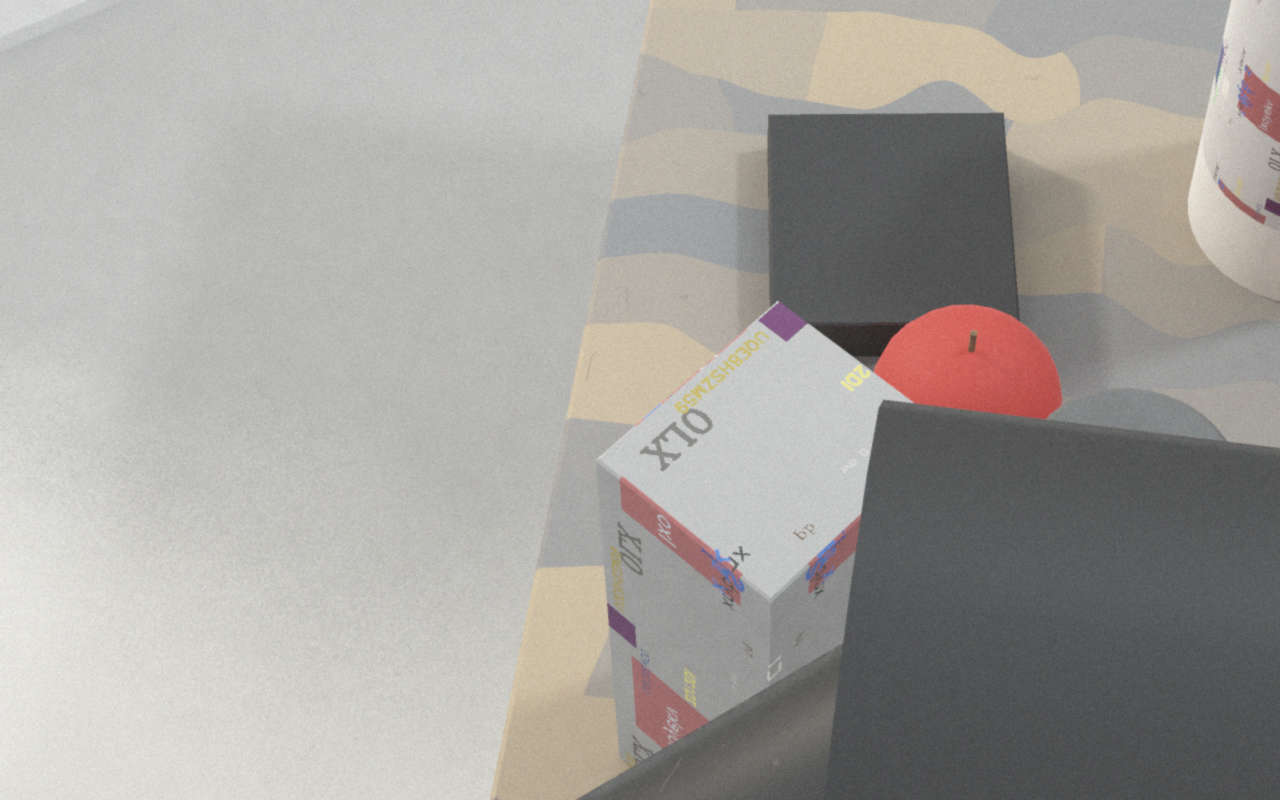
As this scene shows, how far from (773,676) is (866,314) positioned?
251 mm

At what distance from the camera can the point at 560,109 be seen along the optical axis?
79.98 inches

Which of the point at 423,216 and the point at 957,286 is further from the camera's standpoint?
the point at 423,216

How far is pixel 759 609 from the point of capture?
75.9 cm

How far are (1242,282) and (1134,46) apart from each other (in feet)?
0.41

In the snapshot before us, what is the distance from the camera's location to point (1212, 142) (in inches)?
39.70

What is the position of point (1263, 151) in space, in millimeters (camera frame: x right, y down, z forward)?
(223, -89, 976)

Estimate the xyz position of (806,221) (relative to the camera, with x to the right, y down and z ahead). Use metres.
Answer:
(0.063, -0.068, 1.034)

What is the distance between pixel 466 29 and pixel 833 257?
1098 millimetres

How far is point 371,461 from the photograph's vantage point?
1863 mm

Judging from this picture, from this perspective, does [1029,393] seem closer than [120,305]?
Yes

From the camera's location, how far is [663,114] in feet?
3.59

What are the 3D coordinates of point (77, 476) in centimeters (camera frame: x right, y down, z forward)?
(-38.4, 5.2, 186.3)

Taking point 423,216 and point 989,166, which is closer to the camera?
point 989,166

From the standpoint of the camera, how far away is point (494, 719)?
1.75 meters

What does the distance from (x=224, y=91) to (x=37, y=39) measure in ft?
0.52

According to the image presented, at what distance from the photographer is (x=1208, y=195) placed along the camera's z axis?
1.03 metres

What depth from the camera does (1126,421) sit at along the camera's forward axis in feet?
2.80

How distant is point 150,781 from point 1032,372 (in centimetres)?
93.6

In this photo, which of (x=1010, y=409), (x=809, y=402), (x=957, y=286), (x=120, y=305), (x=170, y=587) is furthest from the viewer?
(x=120, y=305)

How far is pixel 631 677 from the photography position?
0.87 meters

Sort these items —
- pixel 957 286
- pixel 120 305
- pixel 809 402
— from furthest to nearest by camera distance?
pixel 120 305
pixel 957 286
pixel 809 402

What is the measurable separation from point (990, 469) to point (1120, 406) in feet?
1.49
